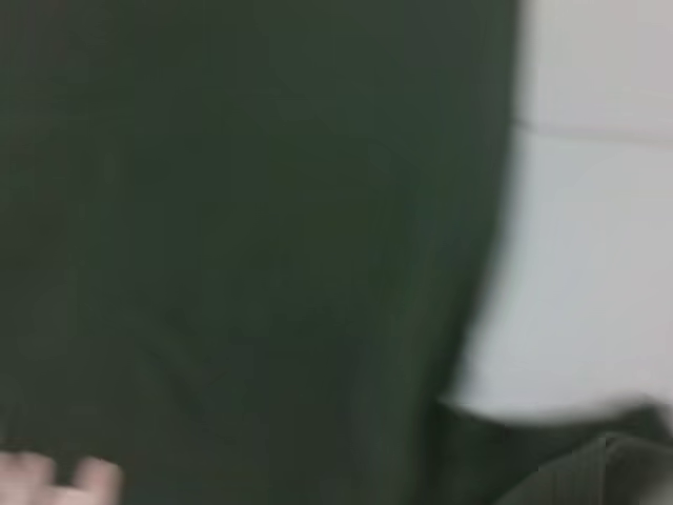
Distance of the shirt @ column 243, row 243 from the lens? Looks like 36.6 centimetres.
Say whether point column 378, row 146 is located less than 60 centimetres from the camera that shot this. yep
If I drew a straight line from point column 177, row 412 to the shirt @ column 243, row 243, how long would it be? About 10.0 centimetres.
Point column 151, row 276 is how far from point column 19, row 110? It's about 18.7 centimetres.
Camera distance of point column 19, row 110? 45.4 centimetres from the camera.
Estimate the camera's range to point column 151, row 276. Maybe 36.5 centimetres.
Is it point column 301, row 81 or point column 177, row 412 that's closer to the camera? Point column 177, row 412 is in front.
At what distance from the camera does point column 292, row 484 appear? I'd estimate 29.6 centimetres.
